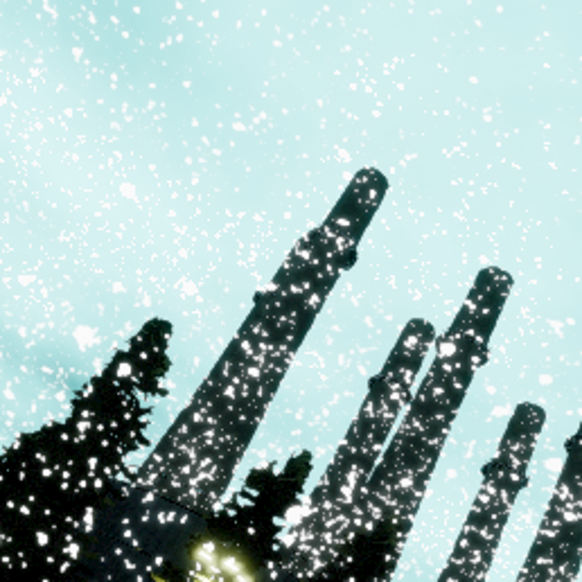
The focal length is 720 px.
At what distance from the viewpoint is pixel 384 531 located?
3279 centimetres

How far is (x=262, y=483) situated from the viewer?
30.2 meters

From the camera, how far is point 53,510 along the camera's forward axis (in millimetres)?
30194

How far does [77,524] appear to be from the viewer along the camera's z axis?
34.1 metres

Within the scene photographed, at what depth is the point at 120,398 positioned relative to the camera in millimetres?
32587
